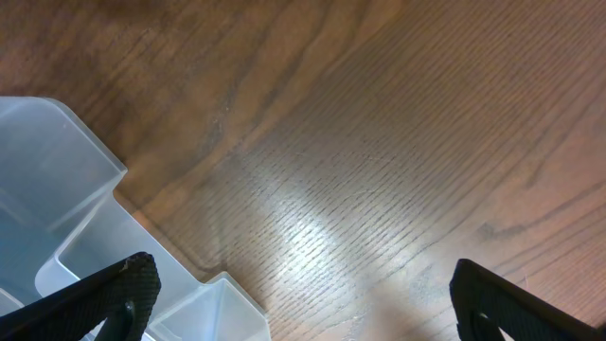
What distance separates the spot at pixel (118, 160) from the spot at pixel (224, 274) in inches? 4.4 in.
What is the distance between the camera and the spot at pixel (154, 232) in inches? 8.6 in.
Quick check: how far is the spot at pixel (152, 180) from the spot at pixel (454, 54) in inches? 8.7 in.
